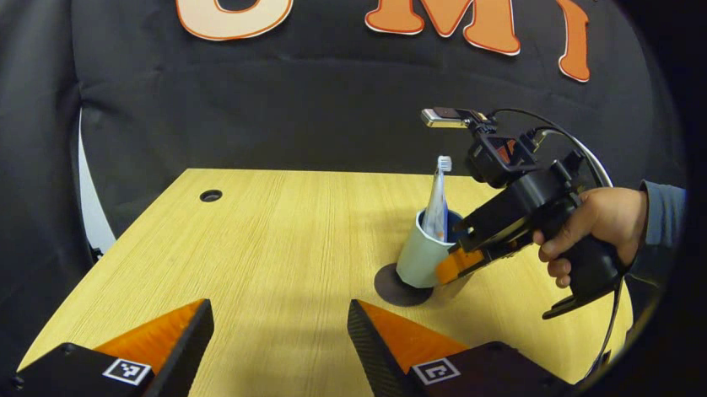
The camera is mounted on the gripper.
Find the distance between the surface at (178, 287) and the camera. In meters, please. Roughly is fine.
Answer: 0.33
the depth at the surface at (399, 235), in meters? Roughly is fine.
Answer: 0.52
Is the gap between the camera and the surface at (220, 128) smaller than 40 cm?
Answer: No
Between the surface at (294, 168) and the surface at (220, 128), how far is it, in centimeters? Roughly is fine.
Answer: 23
